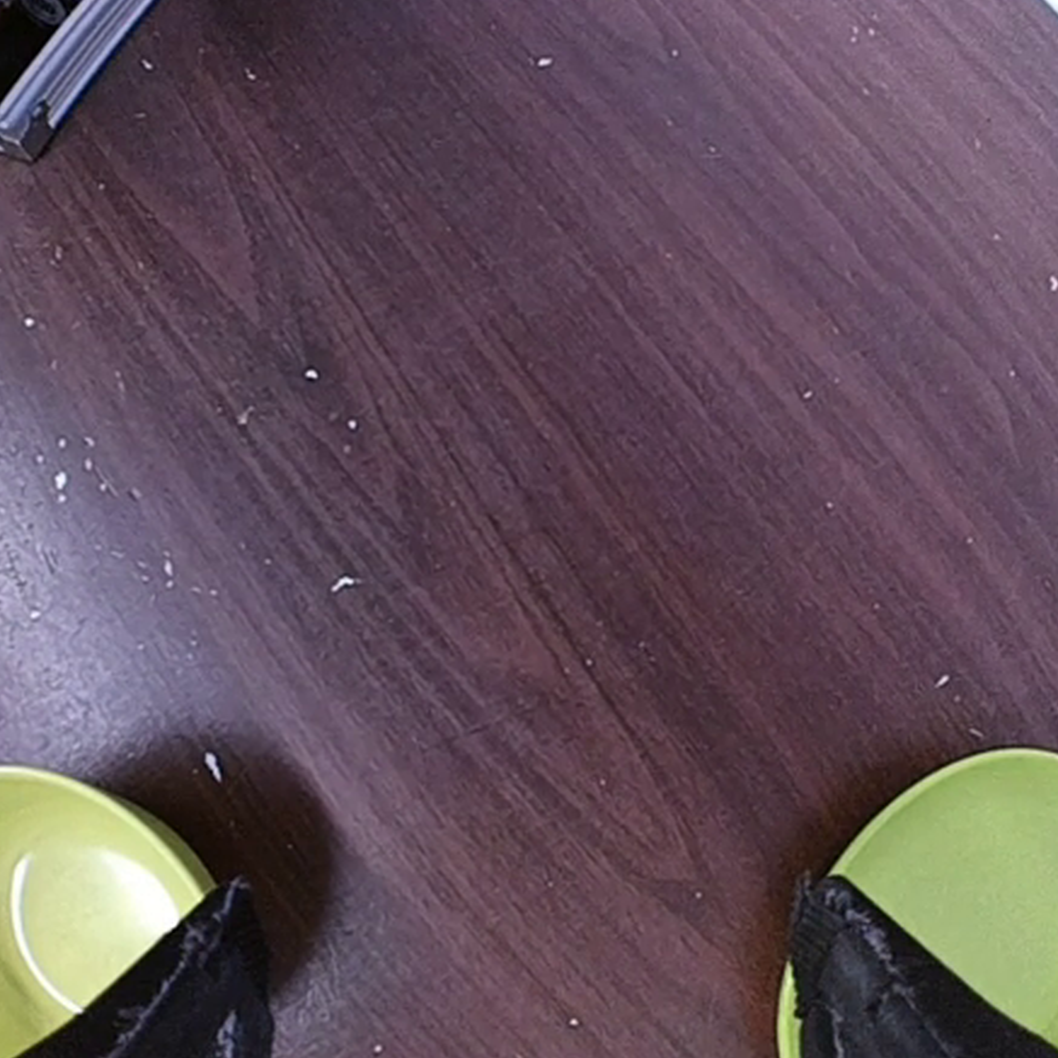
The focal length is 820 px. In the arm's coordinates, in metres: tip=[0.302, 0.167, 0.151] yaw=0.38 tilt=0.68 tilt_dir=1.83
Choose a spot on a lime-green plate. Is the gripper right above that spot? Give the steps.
Lime-green plate: pixel (1005, 860)
Spot straight below the gripper: (490, 802)
Error right in the picture ≈ 0.174 m
Error up in the picture ≈ -0.037 m
Picture right, in the arm's axes = (cos(yaw), sin(yaw)) = (cos(0.38), sin(0.38)) = (0.929, 0.371)
Picture up, in the arm's axes = (-sin(yaw), cos(yaw)) = (-0.371, 0.929)
Move = error right · picture right + error up · picture up = 0.174 · (0.929, 0.371) + (-0.037) · (-0.371, 0.929) = (0.175, 0.030) m
Target = tip + move = (0.302, 0.167) + (0.175, 0.030) = (0.477, 0.197) m
Distance to move = √(0.175² + 0.030²) = 0.178 m
Lined up (within 0.02 m)? 0.178 ≥ 0.02, so no
